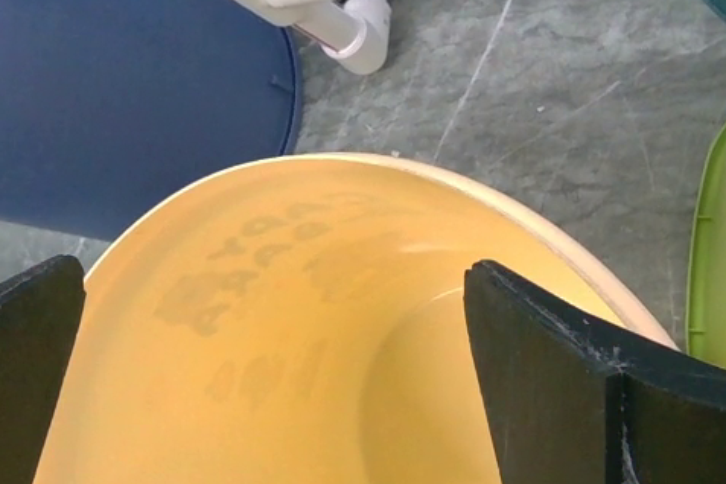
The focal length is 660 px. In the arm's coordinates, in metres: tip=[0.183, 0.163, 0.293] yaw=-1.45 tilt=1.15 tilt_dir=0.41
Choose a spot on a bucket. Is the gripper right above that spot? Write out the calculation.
Bucket: pixel (270, 428)
Going straight down, the gripper lands at: (552, 302)
Offset right in the picture ≈ -0.117 m
Offset up in the picture ≈ -0.064 m
Picture right, in the arm's axes = (cos(yaw), sin(yaw)) = (cos(-1.45), sin(-1.45)) = (0.121, -0.993)
Picture up, in the arm's axes = (-sin(yaw), cos(yaw)) = (0.993, 0.121)
Move = offset right × picture right + offset up × picture up = -0.117 × (0.121, -0.993) + (-0.064) × (0.993, 0.121) = (-0.078, 0.108) m
New position = tip + move = (0.183, 0.163) + (-0.078, 0.108) = (0.105, 0.271) m
Length of the move = √((-0.078)² + 0.108²) = 0.133 m
Lined up (within 0.02 m)? 0.133 ≥ 0.02, so no
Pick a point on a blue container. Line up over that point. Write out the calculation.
Blue container: pixel (19, 78)
Going straight down, the gripper lands at: (552, 302)
Offset right in the picture ≈ -0.206 m
Offset up in the picture ≈ 0.111 m
Picture right, in the arm's axes = (cos(yaw), sin(yaw)) = (cos(-1.45), sin(-1.45)) = (0.121, -0.993)
Picture up, in the arm's axes = (-sin(yaw), cos(yaw)) = (0.993, 0.121)
Move = offset right × picture right + offset up × picture up = -0.206 × (0.121, -0.993) + 0.111 × (0.993, 0.121) = (0.085, 0.218) m
New position = tip + move = (0.183, 0.163) + (0.085, 0.218) = (0.268, 0.381) m
Length of the move = √(0.085² + 0.218²) = 0.234 m
Lined up already (within 0.02 m)? 0.234 ≥ 0.02, so no
